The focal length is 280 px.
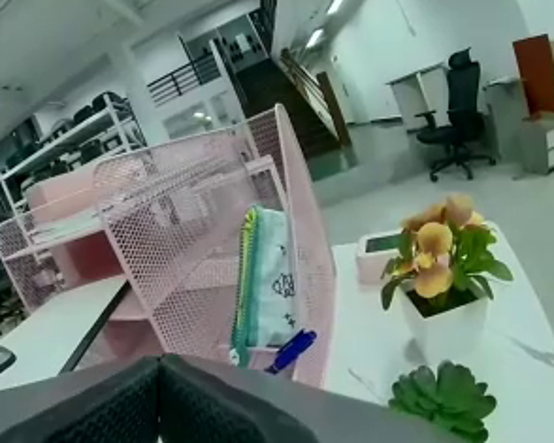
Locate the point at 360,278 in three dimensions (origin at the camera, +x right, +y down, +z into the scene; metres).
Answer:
(0.128, 0.084, 0.449)

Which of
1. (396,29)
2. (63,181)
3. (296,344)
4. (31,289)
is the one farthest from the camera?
(396,29)

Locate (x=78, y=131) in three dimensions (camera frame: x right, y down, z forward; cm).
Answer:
(-204.4, -99.9, 241.8)

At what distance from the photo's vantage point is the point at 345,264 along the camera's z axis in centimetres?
52.2

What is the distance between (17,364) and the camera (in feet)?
0.511

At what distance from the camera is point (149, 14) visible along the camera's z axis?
8.293 feet

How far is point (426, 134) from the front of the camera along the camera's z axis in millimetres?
2949

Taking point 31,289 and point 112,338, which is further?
point 112,338

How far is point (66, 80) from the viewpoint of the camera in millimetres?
2586

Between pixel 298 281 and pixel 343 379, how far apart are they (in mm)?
119

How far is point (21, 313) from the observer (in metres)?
2.485

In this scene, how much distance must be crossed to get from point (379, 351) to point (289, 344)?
0.146 m

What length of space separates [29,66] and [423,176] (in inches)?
179.48

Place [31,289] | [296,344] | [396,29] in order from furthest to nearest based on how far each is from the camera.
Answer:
[396,29], [31,289], [296,344]

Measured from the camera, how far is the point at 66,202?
36.5cm

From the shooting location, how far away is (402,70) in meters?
4.181

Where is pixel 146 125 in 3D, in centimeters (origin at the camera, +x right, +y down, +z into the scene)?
(-141.0, -110.6, 285.0)

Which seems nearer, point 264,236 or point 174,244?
point 174,244

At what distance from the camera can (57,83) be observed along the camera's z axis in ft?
8.434

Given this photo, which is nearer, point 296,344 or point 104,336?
point 296,344

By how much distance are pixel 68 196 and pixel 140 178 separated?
263 mm

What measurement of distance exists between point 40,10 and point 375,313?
315.5 cm

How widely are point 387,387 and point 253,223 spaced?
0.692ft
